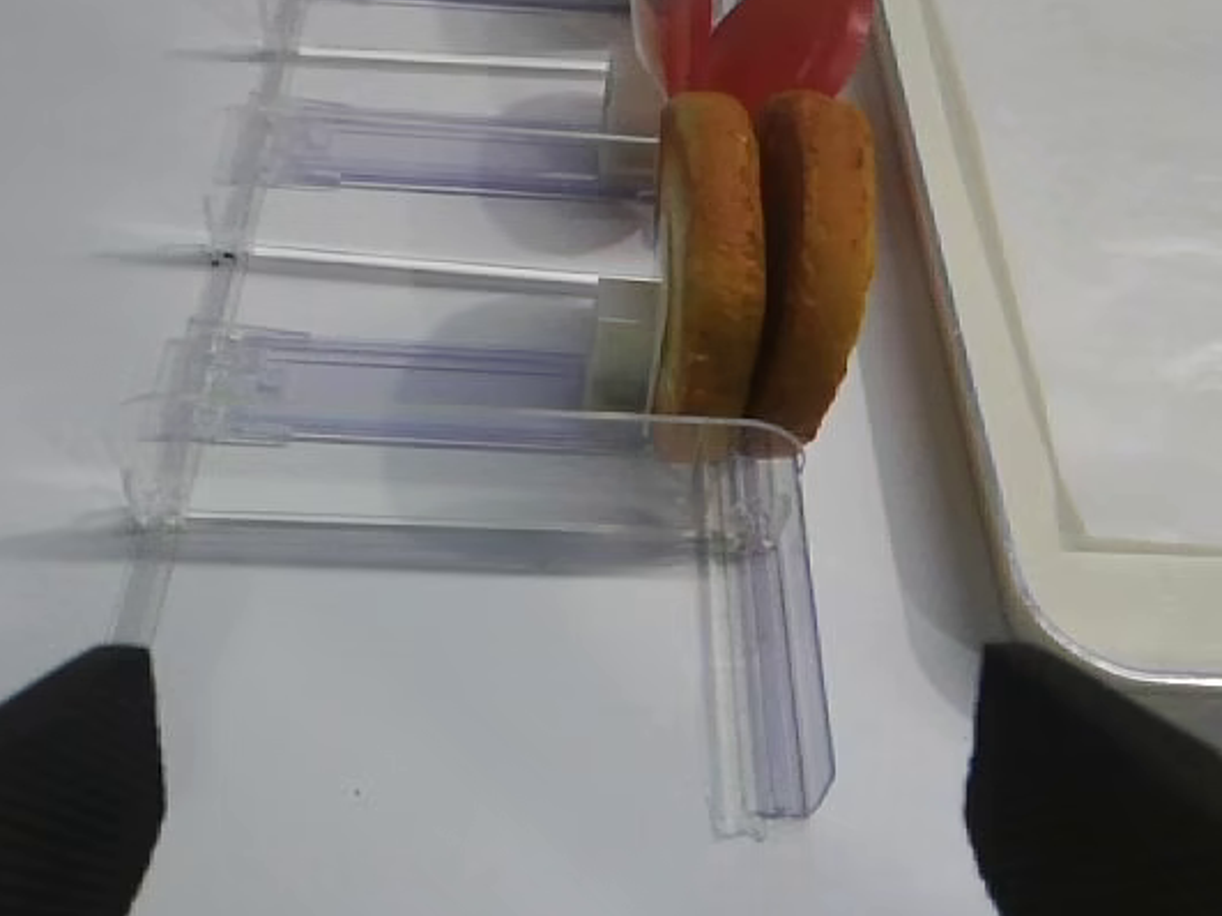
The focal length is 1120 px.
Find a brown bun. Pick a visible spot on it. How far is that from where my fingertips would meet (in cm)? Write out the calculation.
Where the fingertips would meet: pixel (573, 722), depth ≈ 12.1 cm
Brown bun: pixel (820, 199), depth ≈ 26.1 cm
Forward = object depth - fingertip depth = 26.1 - 12.1 = 14.0 cm
Right of the fingertips ≈ 5.8 cm
Down from the fingertips ≈ -8.9 cm
Straight-line distance = √(forward² + right² + down²) = √(14.0² + 5.8² + (-8.9)²) = 17.6 cm
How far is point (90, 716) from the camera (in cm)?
10.4
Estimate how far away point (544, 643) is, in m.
0.30
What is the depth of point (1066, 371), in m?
0.37
